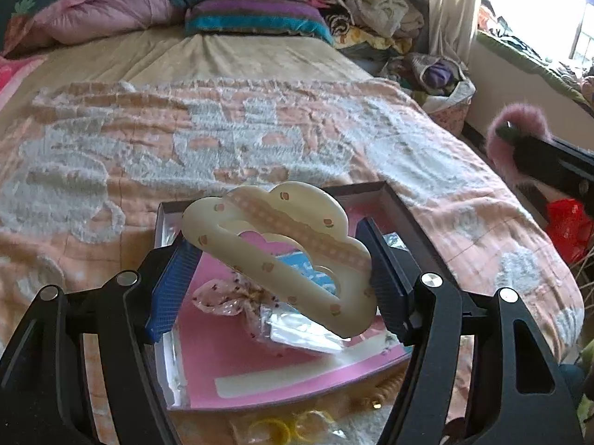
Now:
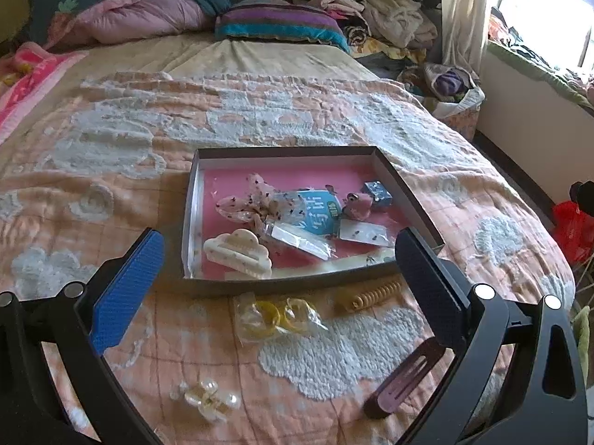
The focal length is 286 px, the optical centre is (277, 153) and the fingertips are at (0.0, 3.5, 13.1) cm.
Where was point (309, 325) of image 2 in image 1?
[325, 435]
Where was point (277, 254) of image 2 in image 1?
[279, 356]
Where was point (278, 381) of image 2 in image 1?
out of view
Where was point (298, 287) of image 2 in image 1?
[309, 398]
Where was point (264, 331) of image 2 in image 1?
out of view
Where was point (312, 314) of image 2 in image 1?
[329, 426]
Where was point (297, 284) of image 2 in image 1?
[307, 399]
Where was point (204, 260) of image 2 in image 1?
[187, 373]
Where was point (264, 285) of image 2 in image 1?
[267, 409]
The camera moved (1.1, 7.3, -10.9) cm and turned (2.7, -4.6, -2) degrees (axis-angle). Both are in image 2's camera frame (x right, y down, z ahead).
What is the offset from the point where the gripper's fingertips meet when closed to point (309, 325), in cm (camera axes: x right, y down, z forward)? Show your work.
Same point in image 1: (325, 435)
Lens distortion: too large to triangulate
Depth ≈ 24.0 cm
Right of the camera ≈ 3.2 cm
Down from the camera ≈ 16.7 cm
From the fingertips = (right, down, depth) - fingertips = (3.2, 16.7, 24.0) - (0.0, 3.5, 13.1) = (3.2, 13.2, 10.9) cm
Between the fingers? no
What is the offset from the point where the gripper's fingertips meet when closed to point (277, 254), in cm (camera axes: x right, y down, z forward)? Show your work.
Same point in image 1: (279, 356)
Lens distortion: too large to triangulate
Depth ≈ 30.4 cm
Right of the camera ≈ 0.1 cm
Down from the camera ≈ 11.3 cm
From the fingertips = (right, down, depth) - fingertips = (0.1, 11.3, 30.4) - (0.0, 3.5, 13.1) = (0.1, 7.8, 17.3) cm
Between the fingers? no
